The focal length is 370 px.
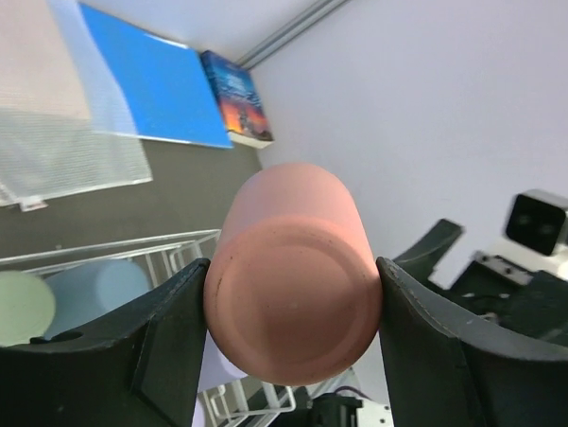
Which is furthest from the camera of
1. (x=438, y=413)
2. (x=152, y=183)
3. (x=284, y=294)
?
(x=152, y=183)

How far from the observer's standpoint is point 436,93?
739 millimetres

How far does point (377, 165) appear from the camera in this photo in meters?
0.806

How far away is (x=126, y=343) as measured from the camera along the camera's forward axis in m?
0.072

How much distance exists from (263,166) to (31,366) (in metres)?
0.869

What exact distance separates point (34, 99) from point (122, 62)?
0.660 ft

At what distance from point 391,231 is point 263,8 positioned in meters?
0.551

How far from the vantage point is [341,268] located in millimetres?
116

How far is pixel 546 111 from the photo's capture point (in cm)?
64.9

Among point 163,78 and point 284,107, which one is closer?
point 163,78

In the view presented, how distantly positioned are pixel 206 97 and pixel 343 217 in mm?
721

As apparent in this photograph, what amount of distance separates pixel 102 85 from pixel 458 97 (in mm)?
638

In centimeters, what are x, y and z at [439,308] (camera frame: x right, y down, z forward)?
(3.9, 2.4, 9.0)

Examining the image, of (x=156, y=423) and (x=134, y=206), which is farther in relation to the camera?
(x=134, y=206)

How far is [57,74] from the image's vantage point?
19.63 inches

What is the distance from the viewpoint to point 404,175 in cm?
78.0

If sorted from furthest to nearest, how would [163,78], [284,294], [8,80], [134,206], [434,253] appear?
[163,78]
[134,206]
[8,80]
[434,253]
[284,294]

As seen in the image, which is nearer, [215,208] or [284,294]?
[284,294]

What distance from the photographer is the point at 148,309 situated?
0.302ft

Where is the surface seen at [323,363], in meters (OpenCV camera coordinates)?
(0.013, 0.050, 0.123)

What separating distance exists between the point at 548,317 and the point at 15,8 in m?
0.674

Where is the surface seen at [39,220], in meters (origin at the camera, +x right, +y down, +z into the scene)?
(-0.287, 0.008, 0.433)

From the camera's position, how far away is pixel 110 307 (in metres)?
0.308
